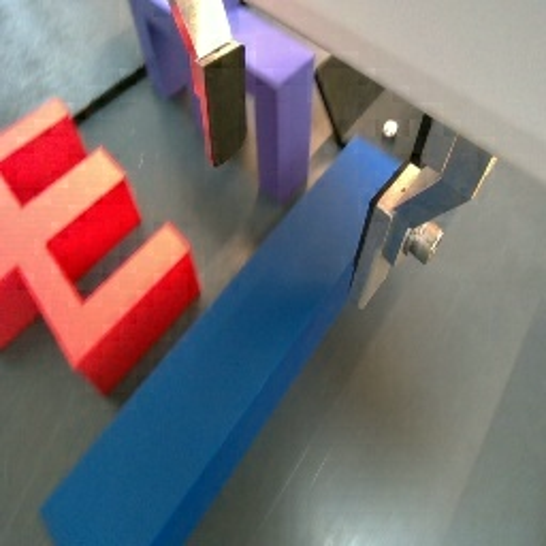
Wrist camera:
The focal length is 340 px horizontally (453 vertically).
Could you estimate how far the spot at (257, 493) is from the camera (meters)? 0.150 m
Now find how far the spot at (295, 271) is from the spot at (288, 229). [meters] 0.020 m
Depth to the spot at (288, 229), please. [meters] 0.168 m
How far does the camera sit from the spot at (540, 207) (meters)? 0.216 m
Could you tell me how far apart the spot at (540, 207) and the spot at (45, 461) really are (meters)? 0.308 m
